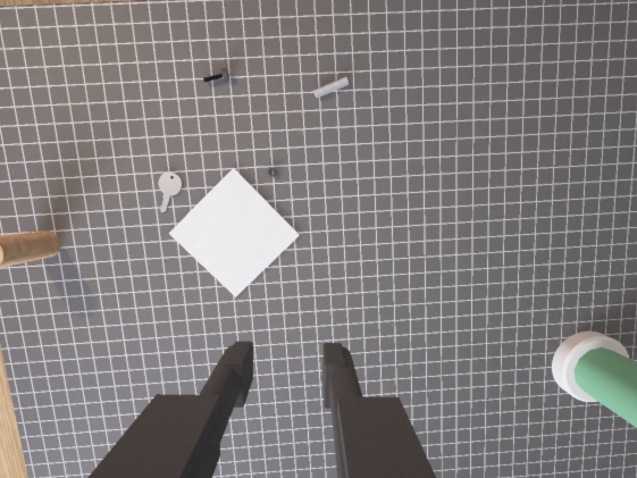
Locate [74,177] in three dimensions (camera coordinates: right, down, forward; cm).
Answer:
(-28.2, -7.0, 37.4)

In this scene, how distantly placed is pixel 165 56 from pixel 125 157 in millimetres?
121

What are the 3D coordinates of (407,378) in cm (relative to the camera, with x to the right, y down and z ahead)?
(11.6, 18.5, 41.7)

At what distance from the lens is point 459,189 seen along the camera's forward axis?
39.4 cm

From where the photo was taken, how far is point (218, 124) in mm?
374

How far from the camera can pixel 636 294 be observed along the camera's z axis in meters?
0.42

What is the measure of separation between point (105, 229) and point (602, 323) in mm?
639

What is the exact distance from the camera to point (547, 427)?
17.08 inches

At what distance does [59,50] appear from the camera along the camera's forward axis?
0.36m

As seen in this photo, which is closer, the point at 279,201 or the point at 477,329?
the point at 279,201

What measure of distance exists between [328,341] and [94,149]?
35.8 cm

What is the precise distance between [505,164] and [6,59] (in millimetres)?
579

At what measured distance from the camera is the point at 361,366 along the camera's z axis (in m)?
0.41

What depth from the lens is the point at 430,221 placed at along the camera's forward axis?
1.301 feet

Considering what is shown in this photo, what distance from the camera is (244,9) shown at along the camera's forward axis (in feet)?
1.19
